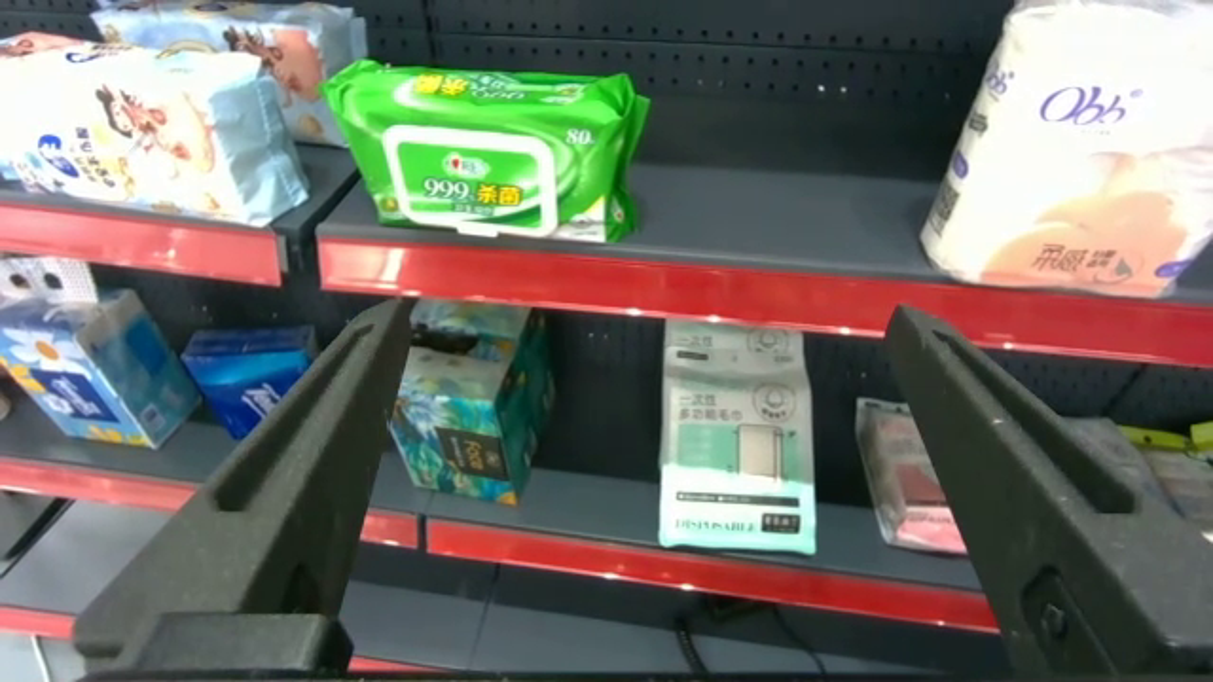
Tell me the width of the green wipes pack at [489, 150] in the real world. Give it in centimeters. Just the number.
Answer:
10.3
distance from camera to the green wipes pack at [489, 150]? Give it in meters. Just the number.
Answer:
0.391
